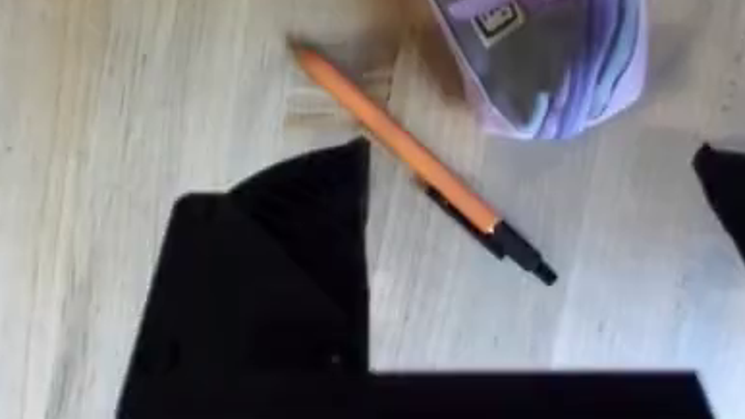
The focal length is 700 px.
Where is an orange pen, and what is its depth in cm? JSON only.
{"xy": [408, 159], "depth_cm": 30.7}
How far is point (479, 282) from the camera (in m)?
0.31
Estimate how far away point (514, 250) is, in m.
0.30
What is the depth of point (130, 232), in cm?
33.5
